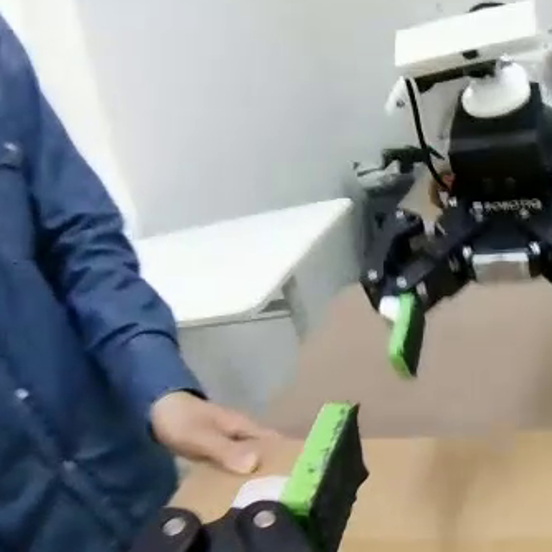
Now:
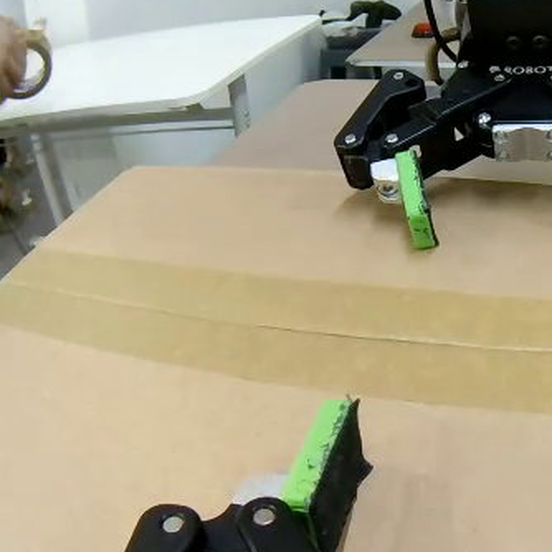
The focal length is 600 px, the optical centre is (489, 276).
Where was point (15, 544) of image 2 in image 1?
out of view
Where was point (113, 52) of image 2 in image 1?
[167, 256]
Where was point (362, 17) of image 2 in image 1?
[394, 164]
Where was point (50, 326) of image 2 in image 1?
out of view
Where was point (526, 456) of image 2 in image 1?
out of view
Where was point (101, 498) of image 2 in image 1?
out of view
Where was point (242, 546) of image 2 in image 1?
on the gripper
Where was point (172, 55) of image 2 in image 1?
[222, 260]
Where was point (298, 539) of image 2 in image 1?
on the gripper
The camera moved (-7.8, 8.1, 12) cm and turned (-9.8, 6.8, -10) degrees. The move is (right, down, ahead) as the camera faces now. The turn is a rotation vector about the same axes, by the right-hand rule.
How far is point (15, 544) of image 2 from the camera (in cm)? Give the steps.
Match in image 1: out of view, so can't triangulate
Depth ≈ 10.7 cm
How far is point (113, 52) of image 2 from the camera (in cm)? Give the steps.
Match in image 1: (167, 256)
Lens distortion: too large to triangulate
Depth ≈ 110.3 cm
